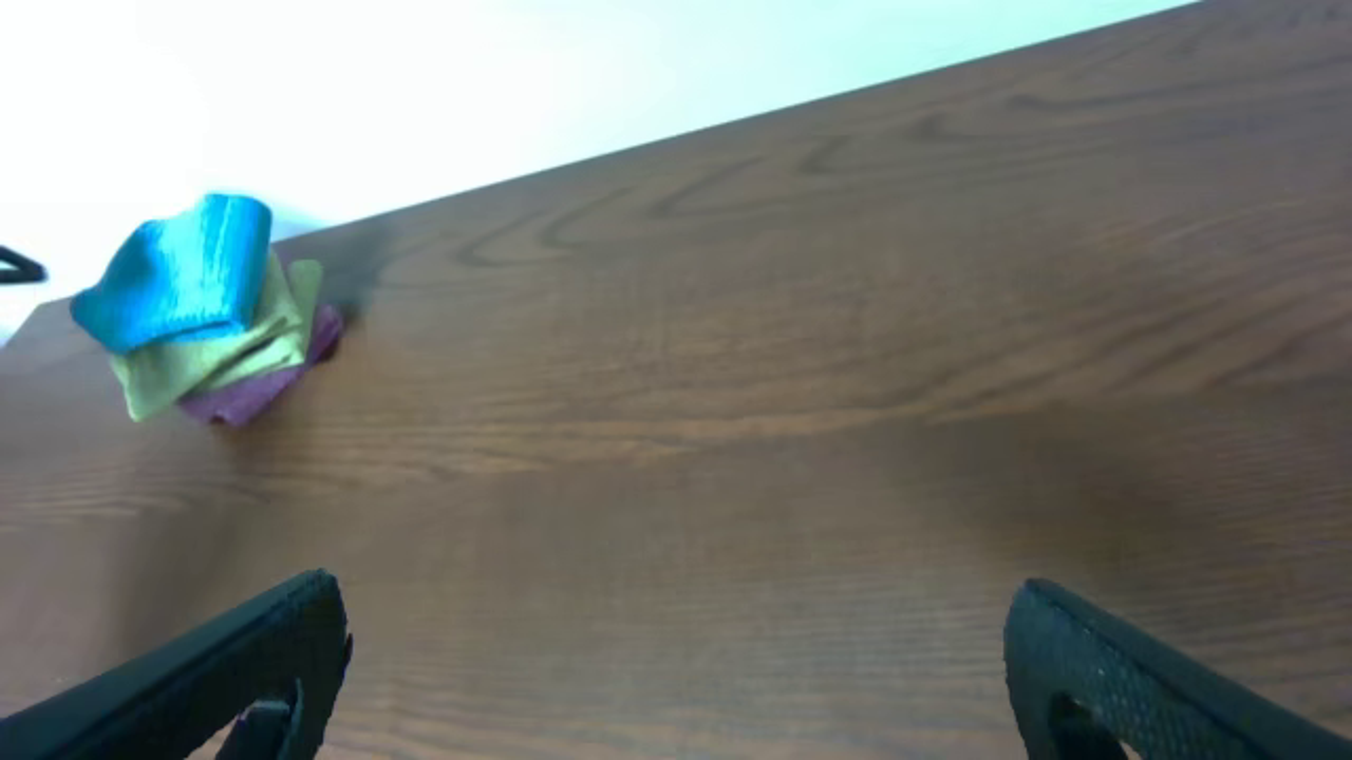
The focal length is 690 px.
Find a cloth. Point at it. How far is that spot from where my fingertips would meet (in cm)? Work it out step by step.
Where the fingertips would meet: pixel (668, 628), depth ≈ 9.5 cm
Cloth: pixel (176, 292), depth ≈ 55.0 cm
Forward = object depth − fingertip depth = 55.0 − 9.5 = 45.5 cm
Right of the fingertips ≈ -40.0 cm
Down from the fingertips ≈ -10.4 cm
Total distance = √(forward² + right² + down²) = √(45.5² + (-40.0)² + (-10.4)²) = 61.5 cm
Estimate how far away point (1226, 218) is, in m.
0.410
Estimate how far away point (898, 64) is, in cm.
59.9
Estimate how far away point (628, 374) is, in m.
0.497
